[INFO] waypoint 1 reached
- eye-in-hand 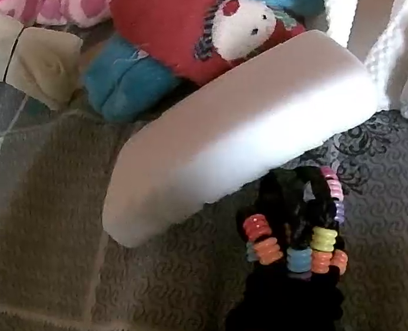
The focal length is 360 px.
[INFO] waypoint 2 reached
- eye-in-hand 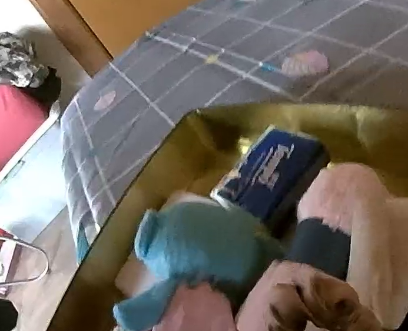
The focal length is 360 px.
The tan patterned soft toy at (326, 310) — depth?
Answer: About 9.8 centimetres from the camera.
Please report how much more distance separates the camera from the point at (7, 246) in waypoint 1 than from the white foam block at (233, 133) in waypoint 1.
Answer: The gap is 5.5 centimetres.
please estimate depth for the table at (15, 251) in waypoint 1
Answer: 16.3 centimetres from the camera.
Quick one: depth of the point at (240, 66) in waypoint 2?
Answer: Maybe 46.4 centimetres.
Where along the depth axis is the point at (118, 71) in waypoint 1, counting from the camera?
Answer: 17.4 centimetres.
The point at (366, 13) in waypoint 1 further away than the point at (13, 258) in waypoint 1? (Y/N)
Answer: Y
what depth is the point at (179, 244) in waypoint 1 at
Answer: Roughly 14.3 centimetres from the viewpoint.
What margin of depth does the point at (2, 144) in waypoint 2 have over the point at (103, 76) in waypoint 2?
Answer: 56.4 centimetres farther.
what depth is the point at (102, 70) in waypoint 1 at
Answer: 17.7 centimetres, roughly.
